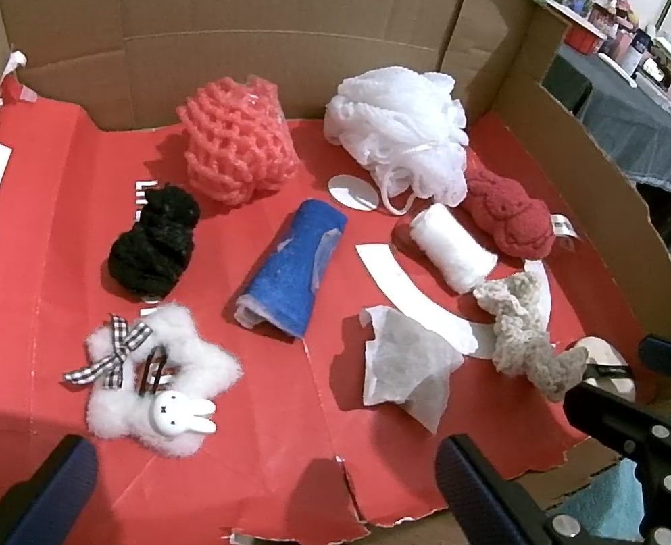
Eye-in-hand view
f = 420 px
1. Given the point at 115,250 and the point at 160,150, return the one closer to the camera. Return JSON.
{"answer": "point at 115,250"}
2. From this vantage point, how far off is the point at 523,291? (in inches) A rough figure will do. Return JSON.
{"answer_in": 8}
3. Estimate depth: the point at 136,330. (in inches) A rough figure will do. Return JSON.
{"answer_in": 6}
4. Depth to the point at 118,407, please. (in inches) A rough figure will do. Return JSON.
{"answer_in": 5}
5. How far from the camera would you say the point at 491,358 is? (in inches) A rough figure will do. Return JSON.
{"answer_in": 8}
